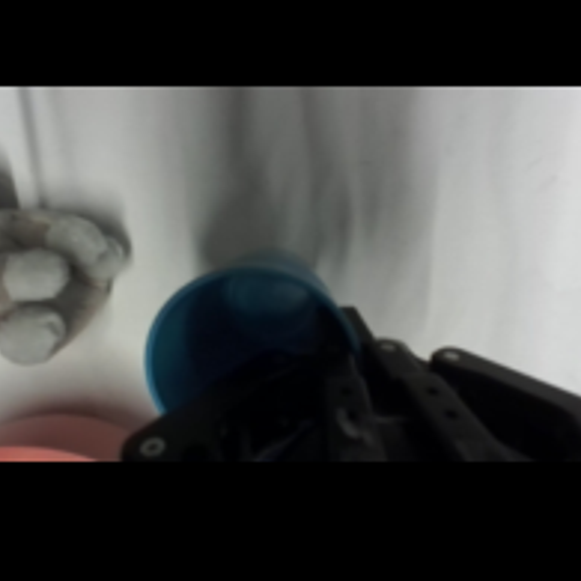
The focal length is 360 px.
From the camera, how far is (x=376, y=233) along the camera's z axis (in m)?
0.225

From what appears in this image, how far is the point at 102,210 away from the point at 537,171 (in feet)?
0.866

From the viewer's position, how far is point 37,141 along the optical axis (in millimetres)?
192

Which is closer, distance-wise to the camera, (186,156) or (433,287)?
(186,156)

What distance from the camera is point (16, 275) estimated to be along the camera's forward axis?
0.487 ft

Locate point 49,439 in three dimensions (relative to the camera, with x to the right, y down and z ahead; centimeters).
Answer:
(-12.7, 7.8, 18.7)

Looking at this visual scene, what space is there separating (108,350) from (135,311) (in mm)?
32

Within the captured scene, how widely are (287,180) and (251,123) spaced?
1.47 inches

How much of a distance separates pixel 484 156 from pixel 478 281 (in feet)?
0.258

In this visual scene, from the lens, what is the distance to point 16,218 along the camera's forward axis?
17.1 centimetres

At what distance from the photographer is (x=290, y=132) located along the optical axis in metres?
0.204

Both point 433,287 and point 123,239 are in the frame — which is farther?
point 433,287

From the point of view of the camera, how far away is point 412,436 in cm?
8.8

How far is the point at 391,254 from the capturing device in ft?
0.754

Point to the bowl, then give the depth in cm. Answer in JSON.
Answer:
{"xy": [34, 442], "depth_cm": 18.2}

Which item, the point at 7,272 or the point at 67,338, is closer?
the point at 7,272

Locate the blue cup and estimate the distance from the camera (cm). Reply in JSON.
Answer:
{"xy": [242, 335], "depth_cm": 19.3}

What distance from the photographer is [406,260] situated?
0.232m

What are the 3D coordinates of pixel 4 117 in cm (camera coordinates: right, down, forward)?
(-15.5, -9.4, 18.7)
